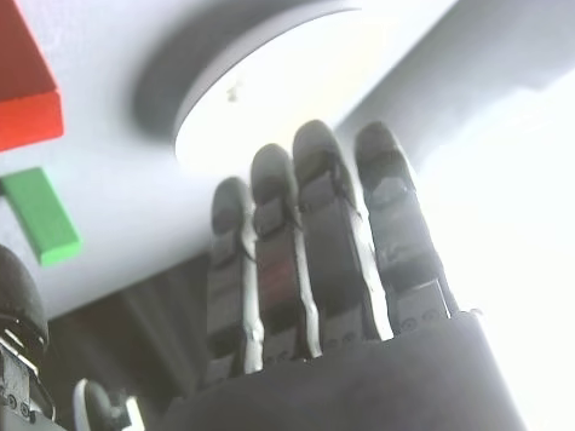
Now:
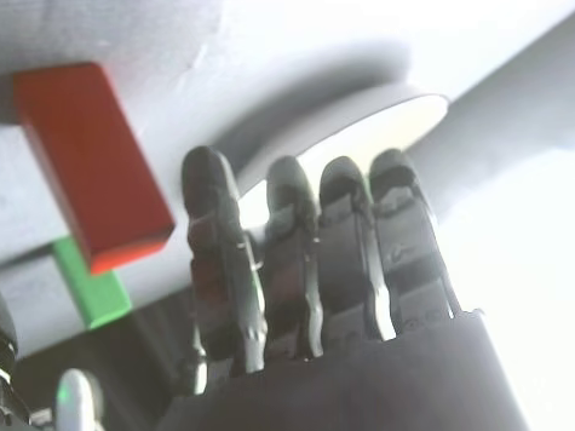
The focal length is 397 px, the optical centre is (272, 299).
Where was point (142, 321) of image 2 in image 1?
[133, 301]
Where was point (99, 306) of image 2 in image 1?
[47, 238]
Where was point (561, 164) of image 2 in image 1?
[524, 101]
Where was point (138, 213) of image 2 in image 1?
[15, 73]
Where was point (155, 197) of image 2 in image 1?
[33, 61]
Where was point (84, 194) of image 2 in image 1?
out of view
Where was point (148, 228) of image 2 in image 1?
[25, 87]
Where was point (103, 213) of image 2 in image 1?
out of view
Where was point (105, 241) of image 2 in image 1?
out of view
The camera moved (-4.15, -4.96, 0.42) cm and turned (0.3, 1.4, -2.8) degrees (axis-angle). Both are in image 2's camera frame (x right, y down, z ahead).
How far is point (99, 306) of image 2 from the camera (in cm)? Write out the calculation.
Same point in image 1: (47, 238)
Lens distortion: small
Without the rotation = (47, 238) rotated by (-0.3, -1.4, 2.8) degrees = (37, 228)
Disparity in y = 228 - 306 = -78 px
Pixels from centre = 228 - 299 = -71 px
Depth = (focal length × move down - pixels from centre × move ahead) / disparity = (397 × (-4.96) - (-71) × 0.42) / (-78) = (-1969.12 - (-29.82)) / (-78) = -1939.3 / (-78) = 24.9 cm
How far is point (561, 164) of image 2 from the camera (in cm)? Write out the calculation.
Same point in image 1: (524, 101)
Lens distortion: small
Without the rotation = (524, 101) rotated by (-0.3, -1.4, 2.8) degrees = (519, 119)
Disparity in y = 119 - 164 = -45 px
Pixels from centre = 119 - 299 = -180 px
Depth = (focal length × move down - pixels from centre × move ahead) / disparity = (397 × (-4.96) - (-180) × 0.42) / (-45) = (-1969.12 - (-75.6)) / (-45) = -1893.52 / (-45) = 42.1 cm
